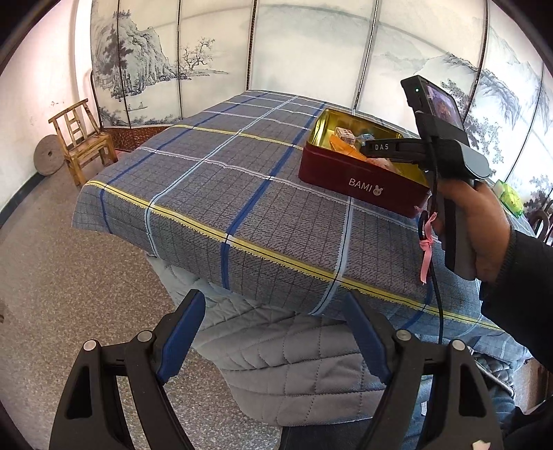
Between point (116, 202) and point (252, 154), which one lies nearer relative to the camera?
point (116, 202)

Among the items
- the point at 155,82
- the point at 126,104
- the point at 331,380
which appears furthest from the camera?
the point at 126,104

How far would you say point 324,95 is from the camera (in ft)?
2.489

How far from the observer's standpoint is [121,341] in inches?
23.42

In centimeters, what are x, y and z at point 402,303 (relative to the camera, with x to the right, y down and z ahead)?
(12.4, 6.6, 17.4)

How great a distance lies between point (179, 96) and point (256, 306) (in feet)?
4.181

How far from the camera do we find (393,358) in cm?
6.1

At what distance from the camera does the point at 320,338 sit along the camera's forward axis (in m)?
0.226

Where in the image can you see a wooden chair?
(82,145)

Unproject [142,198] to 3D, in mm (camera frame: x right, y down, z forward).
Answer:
(-156, -43, 214)

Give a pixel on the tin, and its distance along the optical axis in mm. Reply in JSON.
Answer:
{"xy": [345, 172], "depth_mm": 237}

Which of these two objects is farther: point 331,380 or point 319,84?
point 319,84

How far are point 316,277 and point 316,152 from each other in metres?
0.143

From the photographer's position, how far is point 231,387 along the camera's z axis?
42.3 cm

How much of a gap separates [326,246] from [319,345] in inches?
4.69

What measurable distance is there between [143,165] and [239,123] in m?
0.217

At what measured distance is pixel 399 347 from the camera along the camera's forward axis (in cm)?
6.4

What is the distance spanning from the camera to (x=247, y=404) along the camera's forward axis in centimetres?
29.8

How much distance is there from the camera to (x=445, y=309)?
6.40 inches
